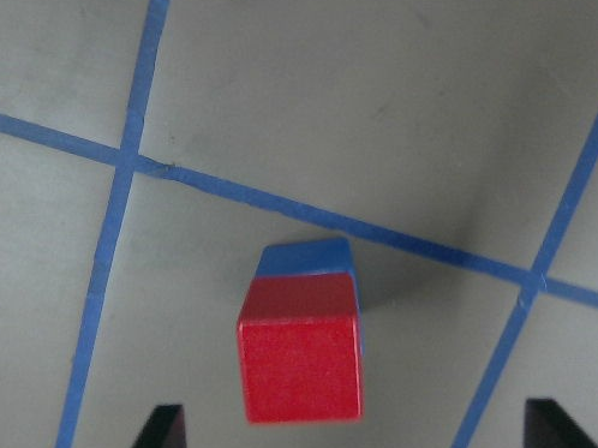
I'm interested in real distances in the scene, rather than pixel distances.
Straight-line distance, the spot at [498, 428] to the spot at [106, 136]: twenty-nine centimetres.
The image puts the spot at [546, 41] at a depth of twenty-eight centimetres.
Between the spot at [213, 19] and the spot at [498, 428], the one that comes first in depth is the spot at [213, 19].
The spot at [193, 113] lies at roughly twenty-nine centimetres from the camera.
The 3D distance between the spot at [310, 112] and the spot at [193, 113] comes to six centimetres.
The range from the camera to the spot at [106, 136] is thirty centimetres.
